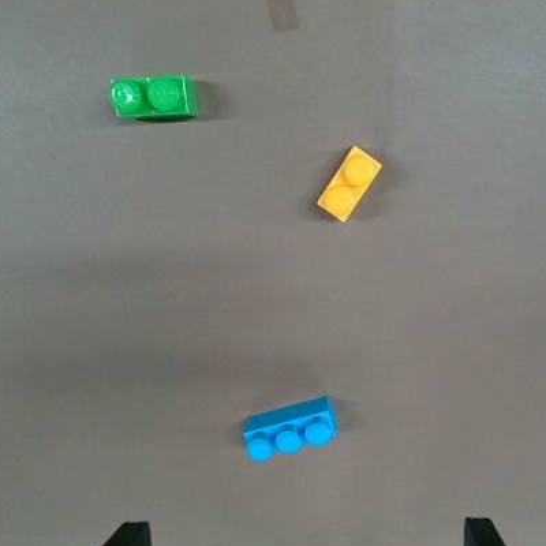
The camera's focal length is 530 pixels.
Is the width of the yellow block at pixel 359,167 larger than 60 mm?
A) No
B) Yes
A
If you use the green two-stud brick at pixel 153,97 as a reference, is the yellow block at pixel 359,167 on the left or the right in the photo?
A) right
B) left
A
